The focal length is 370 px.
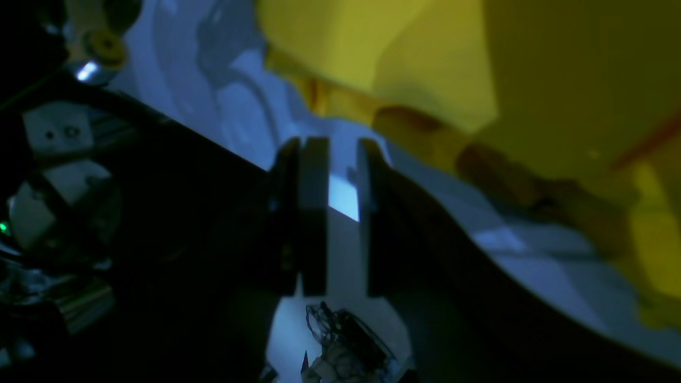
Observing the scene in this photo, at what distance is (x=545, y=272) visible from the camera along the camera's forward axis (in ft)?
0.501

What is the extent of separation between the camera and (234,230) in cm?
7.4

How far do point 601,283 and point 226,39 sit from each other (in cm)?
23.9

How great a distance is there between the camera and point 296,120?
0.741ft

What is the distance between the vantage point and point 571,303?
0.150 m

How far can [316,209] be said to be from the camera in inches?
3.46

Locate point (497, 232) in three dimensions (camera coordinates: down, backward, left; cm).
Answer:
(1.7, -15.8, -6.7)

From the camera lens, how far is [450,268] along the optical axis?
6.4cm

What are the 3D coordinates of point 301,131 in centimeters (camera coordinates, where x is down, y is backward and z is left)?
(-3.7, -22.7, 2.4)

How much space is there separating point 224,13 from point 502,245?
20.6cm

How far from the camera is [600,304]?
0.142 m

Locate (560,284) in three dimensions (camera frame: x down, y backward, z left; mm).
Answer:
(37, -150, -88)

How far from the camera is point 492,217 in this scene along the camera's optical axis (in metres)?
0.156

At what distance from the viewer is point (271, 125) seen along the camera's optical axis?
0.809 ft
